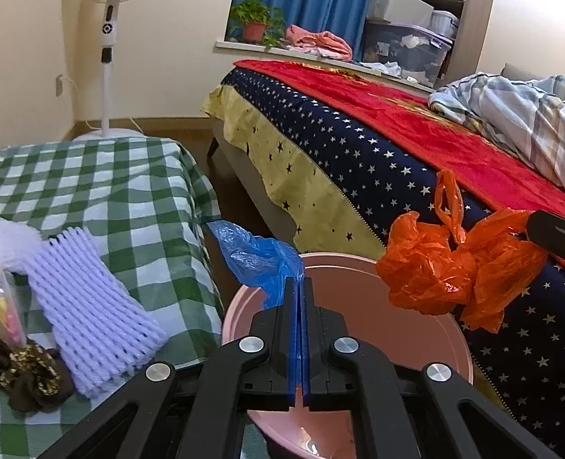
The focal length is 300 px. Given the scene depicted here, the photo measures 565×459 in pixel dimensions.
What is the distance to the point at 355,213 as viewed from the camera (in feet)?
1.362

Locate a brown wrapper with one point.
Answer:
(26, 370)

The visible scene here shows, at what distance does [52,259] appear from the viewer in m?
0.202

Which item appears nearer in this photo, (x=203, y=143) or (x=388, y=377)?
(x=388, y=377)

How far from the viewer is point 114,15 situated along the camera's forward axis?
0.835 meters

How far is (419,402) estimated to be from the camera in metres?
0.062

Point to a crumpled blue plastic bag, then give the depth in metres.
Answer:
(258, 259), 0.153 metres

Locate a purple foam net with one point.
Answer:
(91, 303)

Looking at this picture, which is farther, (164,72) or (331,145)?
(164,72)

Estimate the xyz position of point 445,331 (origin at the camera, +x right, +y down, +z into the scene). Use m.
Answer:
(0.181, 0.118, 0.286)

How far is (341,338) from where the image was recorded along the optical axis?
0.082 meters

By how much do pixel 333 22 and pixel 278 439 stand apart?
2584mm

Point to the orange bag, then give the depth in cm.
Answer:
(444,273), 15.3 cm

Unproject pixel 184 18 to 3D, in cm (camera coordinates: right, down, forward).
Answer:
(-49.8, -101.7, 112.9)

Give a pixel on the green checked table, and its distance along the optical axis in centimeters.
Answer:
[106,186], 36.5 centimeters

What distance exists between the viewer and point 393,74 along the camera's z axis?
1860mm

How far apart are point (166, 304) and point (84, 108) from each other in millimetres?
1465

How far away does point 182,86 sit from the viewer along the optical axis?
1351mm

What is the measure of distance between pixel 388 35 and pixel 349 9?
0.400 meters

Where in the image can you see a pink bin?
[425,322]

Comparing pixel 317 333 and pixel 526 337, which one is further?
pixel 526 337

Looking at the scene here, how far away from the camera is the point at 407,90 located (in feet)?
6.249

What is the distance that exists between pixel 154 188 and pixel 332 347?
0.360 meters
